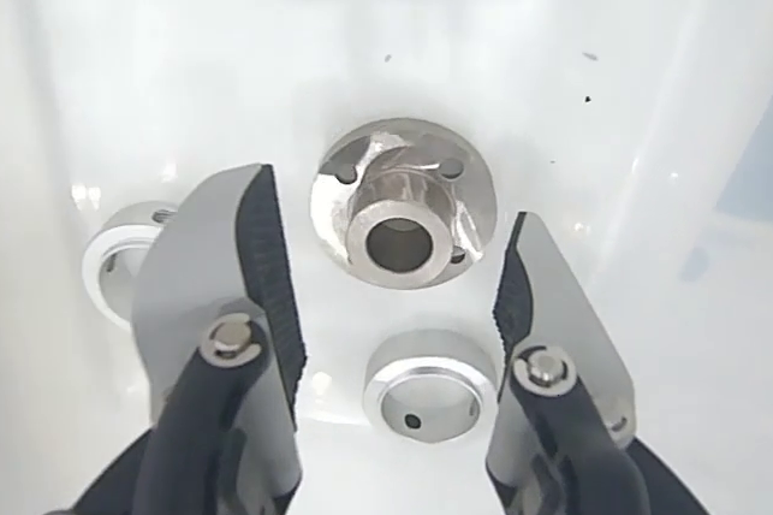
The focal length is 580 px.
Is the hub @ <410, 188>'s width bigger than 10 centimeters? -> No.
